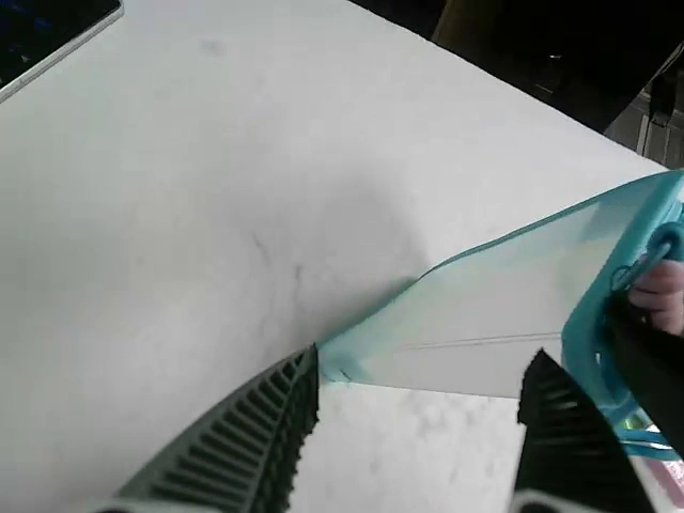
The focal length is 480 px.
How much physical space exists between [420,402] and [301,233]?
152 mm

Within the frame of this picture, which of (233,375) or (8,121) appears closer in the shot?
(233,375)

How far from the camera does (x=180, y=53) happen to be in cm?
42.3

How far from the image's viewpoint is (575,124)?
0.496 metres

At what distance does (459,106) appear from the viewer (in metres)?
0.470

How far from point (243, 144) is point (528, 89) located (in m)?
0.986

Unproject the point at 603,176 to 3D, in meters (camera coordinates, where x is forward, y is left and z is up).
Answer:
(0.472, -0.253, 0.078)

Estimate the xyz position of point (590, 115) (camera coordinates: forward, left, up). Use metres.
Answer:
(1.132, -0.578, 0.330)

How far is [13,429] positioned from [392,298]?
25.4cm

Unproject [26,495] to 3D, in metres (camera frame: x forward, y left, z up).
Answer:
(0.265, 0.175, -0.132)

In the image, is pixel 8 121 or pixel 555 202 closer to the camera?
pixel 8 121

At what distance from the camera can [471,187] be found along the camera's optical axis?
431 millimetres

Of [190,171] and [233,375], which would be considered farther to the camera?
[190,171]

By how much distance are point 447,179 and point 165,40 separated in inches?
10.91

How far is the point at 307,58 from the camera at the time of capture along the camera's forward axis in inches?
17.88

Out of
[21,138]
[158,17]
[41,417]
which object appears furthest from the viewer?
[158,17]

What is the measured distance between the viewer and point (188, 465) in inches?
3.39

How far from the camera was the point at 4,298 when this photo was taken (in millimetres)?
307

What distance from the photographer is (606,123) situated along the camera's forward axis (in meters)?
1.126

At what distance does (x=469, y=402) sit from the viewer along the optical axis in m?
0.345

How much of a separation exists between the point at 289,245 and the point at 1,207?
19.8 centimetres

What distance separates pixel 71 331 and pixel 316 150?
0.752 ft

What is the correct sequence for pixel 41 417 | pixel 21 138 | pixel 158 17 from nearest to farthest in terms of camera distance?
pixel 41 417
pixel 21 138
pixel 158 17
